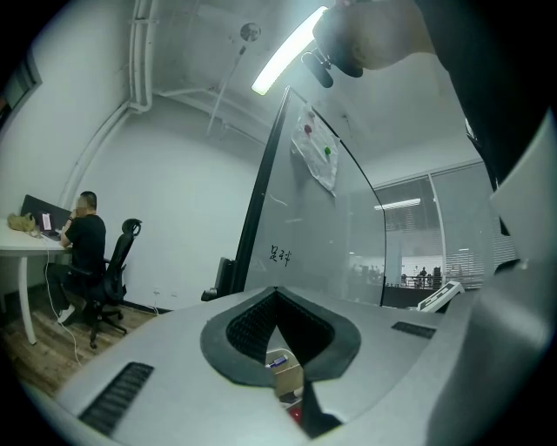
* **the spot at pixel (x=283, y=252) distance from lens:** 23.5 centimetres
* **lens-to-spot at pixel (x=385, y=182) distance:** 164.9 centimetres
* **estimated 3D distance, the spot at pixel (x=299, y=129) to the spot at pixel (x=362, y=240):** 49.5 centimetres
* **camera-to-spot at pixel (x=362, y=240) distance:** 50.7 centimetres
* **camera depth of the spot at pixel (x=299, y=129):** 31.3 centimetres
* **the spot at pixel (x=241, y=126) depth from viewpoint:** 215.6 centimetres
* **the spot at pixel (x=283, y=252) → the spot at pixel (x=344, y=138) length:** 297.2 centimetres
